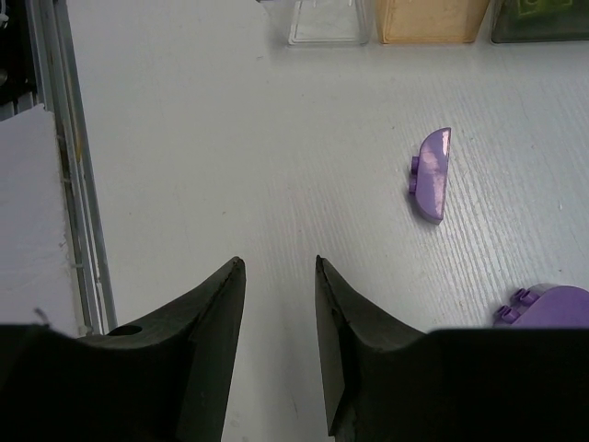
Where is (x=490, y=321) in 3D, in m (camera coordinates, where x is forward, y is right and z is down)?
(0.251, 0.138, 0.067)

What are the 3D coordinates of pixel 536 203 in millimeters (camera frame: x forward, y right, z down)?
(250, 169, -16)

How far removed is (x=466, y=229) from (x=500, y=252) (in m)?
0.03

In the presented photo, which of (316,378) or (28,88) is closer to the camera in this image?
(316,378)

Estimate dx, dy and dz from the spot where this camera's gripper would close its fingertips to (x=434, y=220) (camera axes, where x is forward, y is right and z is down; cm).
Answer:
(9.9, 10.3, -2.1)

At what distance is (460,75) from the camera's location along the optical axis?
27.4 centimetres

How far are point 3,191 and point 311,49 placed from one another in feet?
1.22

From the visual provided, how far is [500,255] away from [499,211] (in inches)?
1.24

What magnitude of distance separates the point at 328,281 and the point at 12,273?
413 mm

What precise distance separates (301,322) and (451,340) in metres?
0.27

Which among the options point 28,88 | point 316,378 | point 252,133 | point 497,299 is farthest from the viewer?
point 28,88

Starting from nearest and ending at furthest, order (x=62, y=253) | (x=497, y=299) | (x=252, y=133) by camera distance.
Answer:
1. (x=497, y=299)
2. (x=252, y=133)
3. (x=62, y=253)

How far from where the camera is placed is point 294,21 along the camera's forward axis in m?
0.32

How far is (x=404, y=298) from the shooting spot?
269 millimetres

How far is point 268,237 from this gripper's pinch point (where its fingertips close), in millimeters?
157

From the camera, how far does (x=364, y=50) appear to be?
0.30m

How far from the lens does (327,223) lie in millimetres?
292

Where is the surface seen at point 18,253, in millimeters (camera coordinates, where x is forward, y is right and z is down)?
(383, -297, 29)

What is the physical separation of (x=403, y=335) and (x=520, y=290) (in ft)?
0.69

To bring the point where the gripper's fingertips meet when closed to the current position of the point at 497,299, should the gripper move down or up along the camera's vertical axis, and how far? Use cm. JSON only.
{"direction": "down", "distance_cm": 3.5}

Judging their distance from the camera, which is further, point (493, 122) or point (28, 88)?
point (28, 88)

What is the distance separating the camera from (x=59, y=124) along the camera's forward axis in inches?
15.41

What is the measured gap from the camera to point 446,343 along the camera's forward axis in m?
0.03

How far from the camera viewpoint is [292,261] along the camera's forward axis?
29.7cm

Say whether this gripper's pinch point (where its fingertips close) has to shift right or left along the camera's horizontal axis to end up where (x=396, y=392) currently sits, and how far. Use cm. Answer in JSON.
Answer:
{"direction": "right", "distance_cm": 2.0}

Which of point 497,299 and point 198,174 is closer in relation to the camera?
point 497,299

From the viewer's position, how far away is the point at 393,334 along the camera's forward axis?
7.4 centimetres
